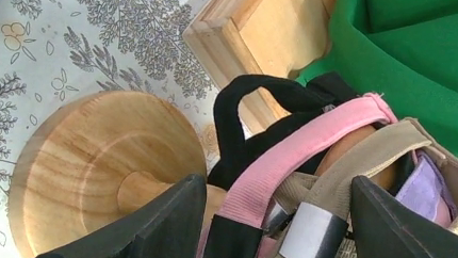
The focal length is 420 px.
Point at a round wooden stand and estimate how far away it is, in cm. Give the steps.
Pixel: (93, 168)
Endpoints: (7, 204), (184, 116)
Size in pixels = sqrt((184 - 7)^2 + (204 - 116)^2) = 198 px
True size: about 13.7 cm
Depth = focal length * true size / size in pixels = 420 * 13.7 / 198 = 29.1 cm
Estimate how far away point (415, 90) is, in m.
0.42
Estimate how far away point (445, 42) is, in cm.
41.3
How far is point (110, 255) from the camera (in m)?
0.07
